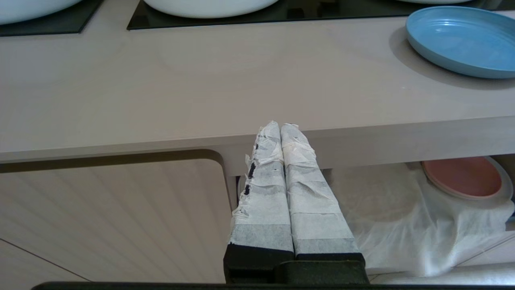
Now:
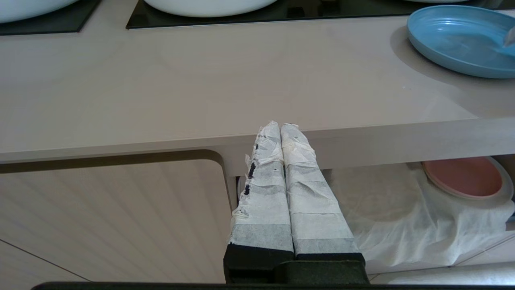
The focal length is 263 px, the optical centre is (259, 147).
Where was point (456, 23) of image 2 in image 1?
[454, 23]
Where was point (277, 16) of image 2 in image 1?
[277, 17]
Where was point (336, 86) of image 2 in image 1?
[336, 86]
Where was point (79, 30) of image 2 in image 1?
[80, 31]
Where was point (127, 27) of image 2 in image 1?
[128, 28]
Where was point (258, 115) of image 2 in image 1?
[257, 115]
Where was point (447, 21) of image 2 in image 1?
[445, 22]
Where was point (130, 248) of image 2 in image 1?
[130, 248]
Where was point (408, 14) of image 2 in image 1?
[407, 15]
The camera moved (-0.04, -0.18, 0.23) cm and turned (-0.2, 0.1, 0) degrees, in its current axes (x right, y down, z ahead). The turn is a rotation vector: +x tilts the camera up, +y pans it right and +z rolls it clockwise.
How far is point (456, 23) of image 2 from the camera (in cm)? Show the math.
Match in image 1: (454, 23)
Lens distortion: small
With the camera's turn undone = (454, 23) rotated by (0.2, -0.1, 0) degrees = (454, 22)
Parallax in x = 454 - 456 = -2 px, too small to triangulate
Depth by eye ≈ 45.7 cm
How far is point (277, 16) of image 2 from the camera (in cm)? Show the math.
Match in image 1: (277, 17)
Lens distortion: small
With the camera's turn undone = (277, 17) rotated by (0.2, -0.1, 0) degrees = (277, 16)
Parallax in x = 277 - 277 = 0 px, too small to triangulate
Depth by eye ≈ 48.3 cm
